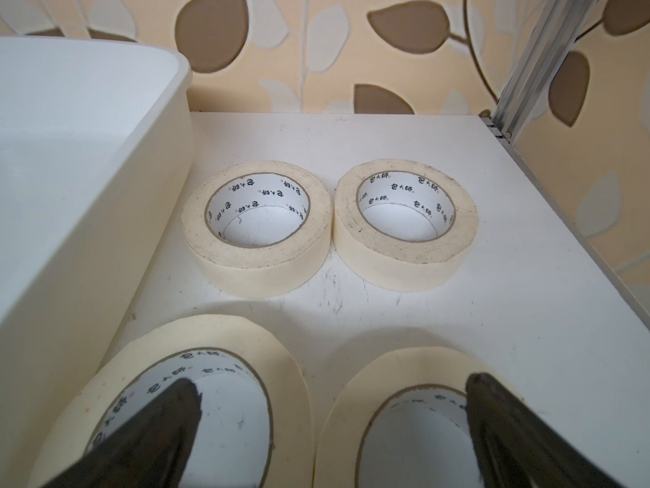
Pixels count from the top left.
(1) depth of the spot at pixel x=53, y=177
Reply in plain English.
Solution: Relative to the camera, the spot at pixel x=53, y=177 sits at a depth of 27.0 cm.
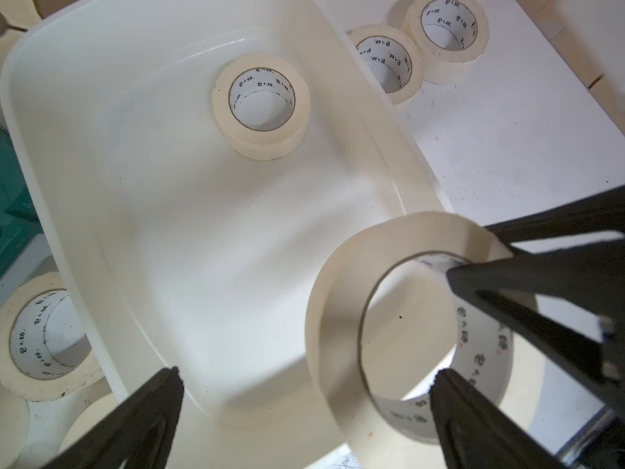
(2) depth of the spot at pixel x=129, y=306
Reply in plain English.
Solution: Relative to the camera, the spot at pixel x=129, y=306 sits at a depth of 25.4 cm.
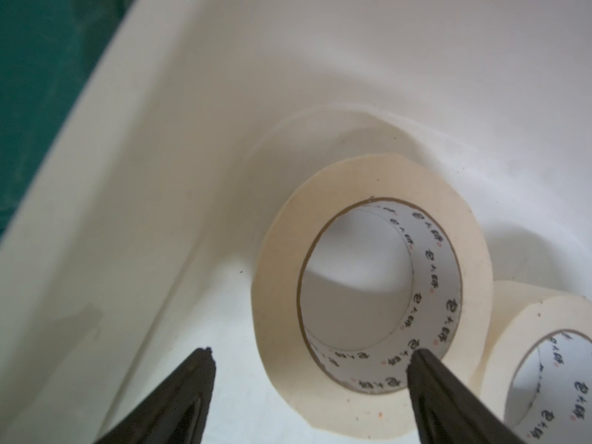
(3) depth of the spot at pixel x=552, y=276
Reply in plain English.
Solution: Relative to the camera, the spot at pixel x=552, y=276 sits at a depth of 16.4 cm.
